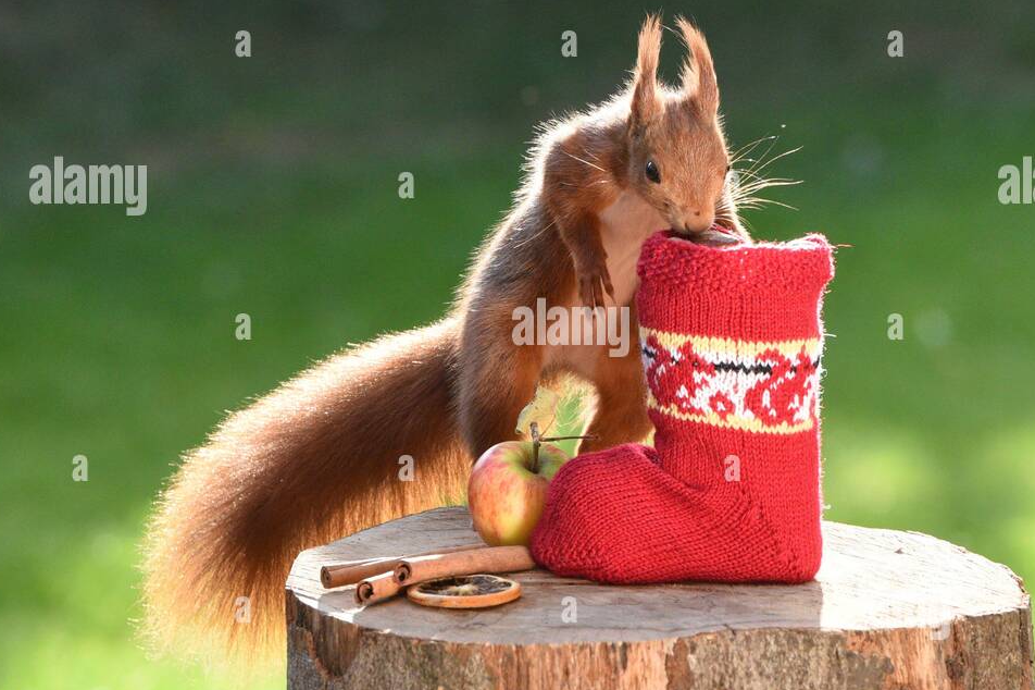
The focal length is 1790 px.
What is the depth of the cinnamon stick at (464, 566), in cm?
234.0
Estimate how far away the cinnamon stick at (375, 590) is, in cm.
223.8
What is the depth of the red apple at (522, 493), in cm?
245.5
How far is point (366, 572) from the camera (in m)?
2.297
